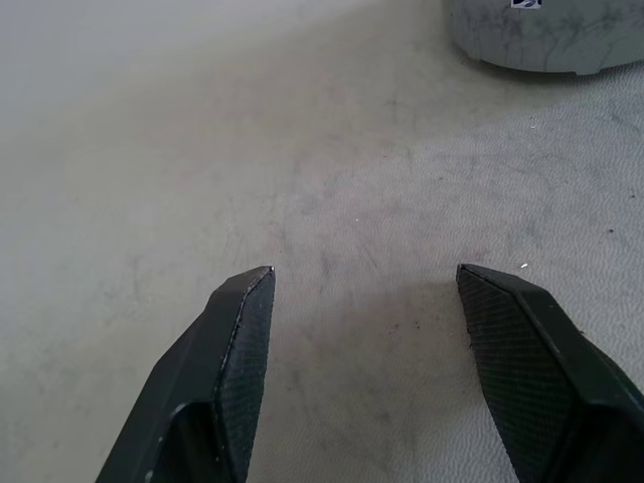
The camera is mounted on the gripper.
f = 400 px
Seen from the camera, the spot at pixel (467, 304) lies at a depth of 98 mm.
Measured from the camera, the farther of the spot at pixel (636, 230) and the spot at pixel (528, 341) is the spot at pixel (636, 230).
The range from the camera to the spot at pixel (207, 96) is 184 mm.
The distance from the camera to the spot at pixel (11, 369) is 131 mm.
